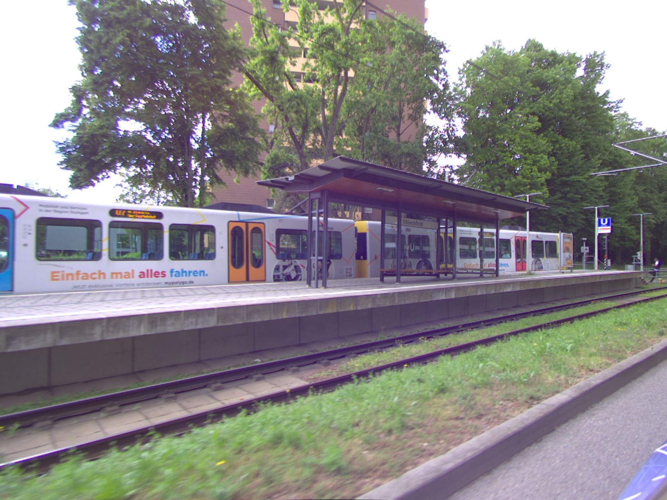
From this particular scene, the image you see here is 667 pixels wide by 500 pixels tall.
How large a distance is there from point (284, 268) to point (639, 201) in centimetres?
4474

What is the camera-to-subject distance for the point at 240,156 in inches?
804

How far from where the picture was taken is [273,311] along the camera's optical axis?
8.31 meters

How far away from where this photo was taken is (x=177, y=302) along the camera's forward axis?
27.4 feet

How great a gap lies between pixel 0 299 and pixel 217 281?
589cm

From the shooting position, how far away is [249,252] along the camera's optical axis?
16676 mm

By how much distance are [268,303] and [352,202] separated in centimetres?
628

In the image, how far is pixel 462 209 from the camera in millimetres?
16726

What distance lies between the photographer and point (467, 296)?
559 inches

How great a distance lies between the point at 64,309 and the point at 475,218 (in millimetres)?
15078

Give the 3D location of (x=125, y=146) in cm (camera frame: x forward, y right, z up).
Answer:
(1757, -882, 420)

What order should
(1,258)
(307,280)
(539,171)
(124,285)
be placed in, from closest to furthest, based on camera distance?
(1,258), (124,285), (307,280), (539,171)

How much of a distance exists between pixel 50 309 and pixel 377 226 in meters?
13.4

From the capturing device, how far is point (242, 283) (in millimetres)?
13613

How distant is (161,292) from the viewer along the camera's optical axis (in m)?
10.7

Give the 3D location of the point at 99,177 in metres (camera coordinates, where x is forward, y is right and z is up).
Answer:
(21.74, -12.27, 3.66)

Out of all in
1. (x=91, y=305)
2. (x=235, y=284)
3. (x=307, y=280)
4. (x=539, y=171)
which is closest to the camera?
(x=91, y=305)

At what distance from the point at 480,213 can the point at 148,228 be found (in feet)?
43.6

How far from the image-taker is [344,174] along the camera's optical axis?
451 inches

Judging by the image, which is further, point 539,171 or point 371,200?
point 539,171

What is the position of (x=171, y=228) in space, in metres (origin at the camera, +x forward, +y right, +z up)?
(15.42, -6.00, 0.77)

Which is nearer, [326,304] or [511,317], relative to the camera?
[326,304]

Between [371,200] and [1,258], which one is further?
[371,200]
